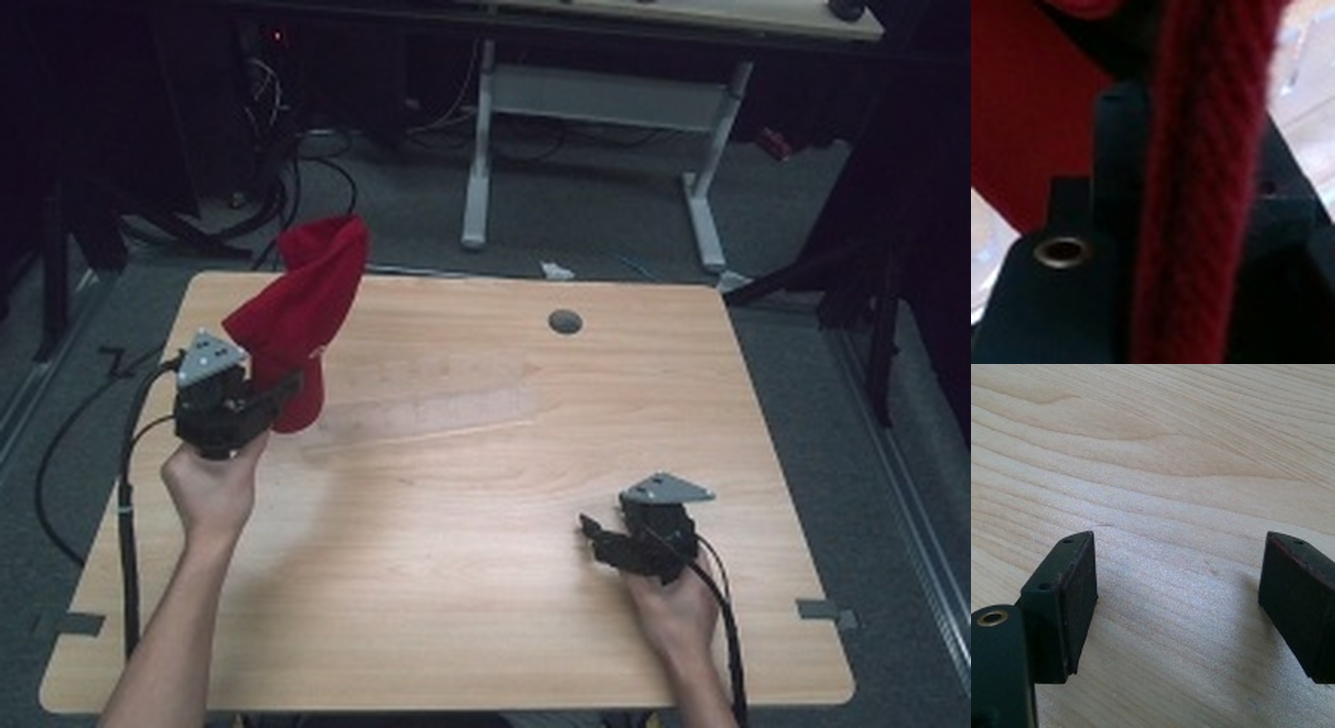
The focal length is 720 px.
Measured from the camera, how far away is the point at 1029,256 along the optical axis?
0.078 m

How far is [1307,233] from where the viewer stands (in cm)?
8.4

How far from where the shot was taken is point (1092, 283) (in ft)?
0.244

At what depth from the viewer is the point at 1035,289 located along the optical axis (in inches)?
2.86

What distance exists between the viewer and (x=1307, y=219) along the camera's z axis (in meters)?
0.084

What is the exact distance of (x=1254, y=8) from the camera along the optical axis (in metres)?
0.054
